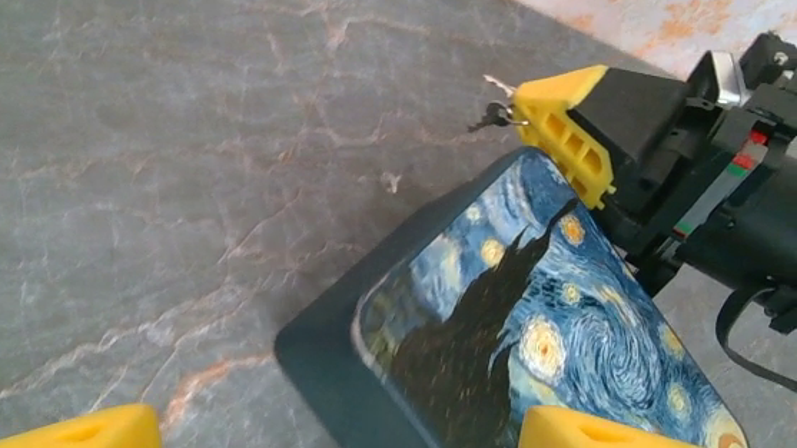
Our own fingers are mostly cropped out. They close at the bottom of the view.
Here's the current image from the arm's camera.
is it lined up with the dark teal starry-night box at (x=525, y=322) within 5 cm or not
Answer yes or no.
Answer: no
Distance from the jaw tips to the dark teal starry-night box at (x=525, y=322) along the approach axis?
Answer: 102 mm
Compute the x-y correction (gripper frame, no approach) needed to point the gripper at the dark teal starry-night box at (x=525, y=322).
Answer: right: 68 mm / down: 51 mm
